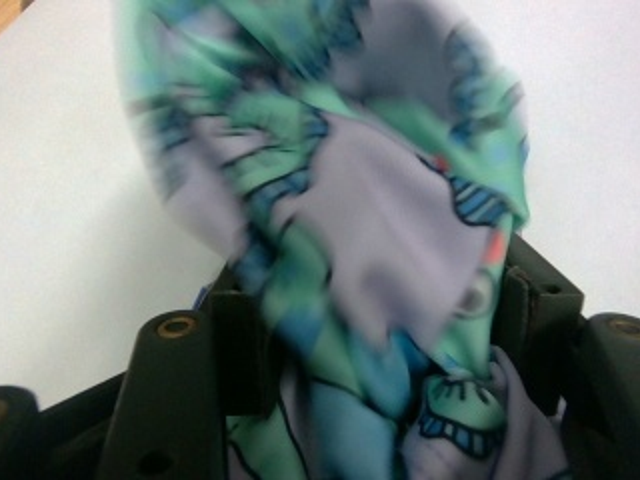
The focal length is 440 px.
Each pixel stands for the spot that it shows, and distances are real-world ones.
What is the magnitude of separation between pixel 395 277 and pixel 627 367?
0.125 ft

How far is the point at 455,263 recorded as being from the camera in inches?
3.29

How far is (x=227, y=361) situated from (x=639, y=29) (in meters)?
0.210

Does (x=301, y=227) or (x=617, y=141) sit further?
(x=617, y=141)

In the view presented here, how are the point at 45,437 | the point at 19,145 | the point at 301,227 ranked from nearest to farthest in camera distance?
the point at 45,437 → the point at 301,227 → the point at 19,145

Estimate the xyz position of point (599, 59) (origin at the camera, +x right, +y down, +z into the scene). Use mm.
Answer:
(115, -75, 174)

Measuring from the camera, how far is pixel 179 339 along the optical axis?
7.1 centimetres

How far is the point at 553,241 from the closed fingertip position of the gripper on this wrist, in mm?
85

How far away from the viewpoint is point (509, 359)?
8.4 cm

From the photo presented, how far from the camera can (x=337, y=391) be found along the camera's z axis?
0.250 feet

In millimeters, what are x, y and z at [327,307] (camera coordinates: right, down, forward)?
(1, 12, 80)

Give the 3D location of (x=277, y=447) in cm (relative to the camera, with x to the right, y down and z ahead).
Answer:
(-0.8, 3.8, 8.0)

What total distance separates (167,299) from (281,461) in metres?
0.101

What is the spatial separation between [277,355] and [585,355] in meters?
0.053

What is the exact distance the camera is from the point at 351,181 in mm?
87

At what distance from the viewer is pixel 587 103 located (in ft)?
0.556

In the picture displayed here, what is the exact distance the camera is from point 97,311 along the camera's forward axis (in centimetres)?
16.6

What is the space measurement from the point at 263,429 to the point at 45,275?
133 millimetres

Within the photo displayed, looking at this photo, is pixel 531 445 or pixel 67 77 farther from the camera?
pixel 67 77

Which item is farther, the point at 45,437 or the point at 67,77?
the point at 67,77

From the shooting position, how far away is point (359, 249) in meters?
0.082

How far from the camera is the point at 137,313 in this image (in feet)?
0.539

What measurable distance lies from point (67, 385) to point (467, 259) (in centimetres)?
15.0

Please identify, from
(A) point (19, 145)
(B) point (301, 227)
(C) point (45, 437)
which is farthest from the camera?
(A) point (19, 145)

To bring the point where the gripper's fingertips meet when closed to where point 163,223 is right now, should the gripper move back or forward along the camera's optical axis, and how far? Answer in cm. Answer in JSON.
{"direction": "forward", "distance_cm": 6.0}

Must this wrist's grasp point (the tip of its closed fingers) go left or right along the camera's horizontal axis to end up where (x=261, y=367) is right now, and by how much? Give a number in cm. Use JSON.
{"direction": "left", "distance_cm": 2.5}

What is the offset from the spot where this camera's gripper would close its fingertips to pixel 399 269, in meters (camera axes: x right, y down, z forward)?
(0.001, -0.002, -0.032)
